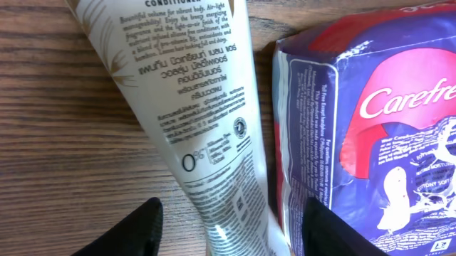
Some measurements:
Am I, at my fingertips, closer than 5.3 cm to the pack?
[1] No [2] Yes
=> [1]
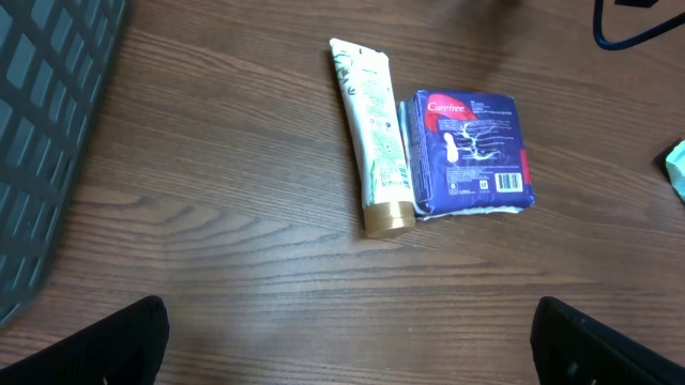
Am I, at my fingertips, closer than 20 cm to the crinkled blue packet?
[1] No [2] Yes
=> [1]
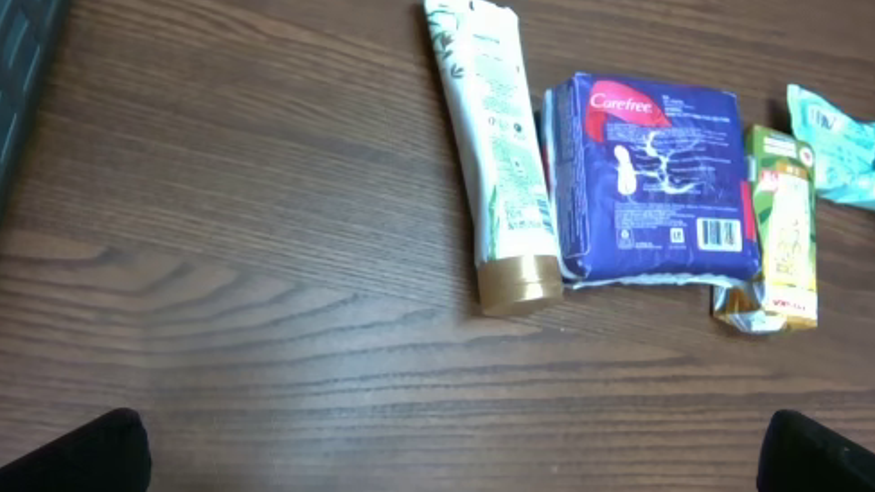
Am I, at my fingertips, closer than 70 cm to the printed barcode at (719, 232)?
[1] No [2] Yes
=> [2]
